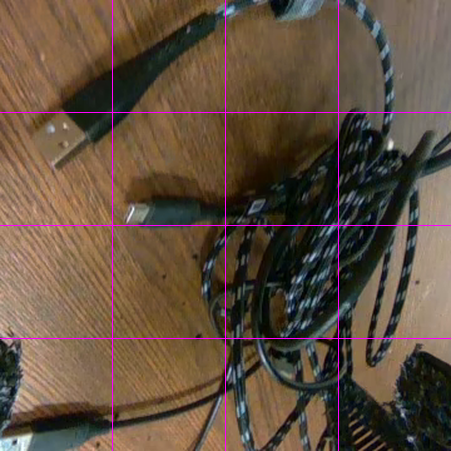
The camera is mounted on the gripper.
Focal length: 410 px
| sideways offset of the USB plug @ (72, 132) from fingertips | Left 5 centimetres. |
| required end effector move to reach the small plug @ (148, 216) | Left 3 centimetres, up 0 centimetres and forward 8 centimetres. |
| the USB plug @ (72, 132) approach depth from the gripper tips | 6 centimetres. |
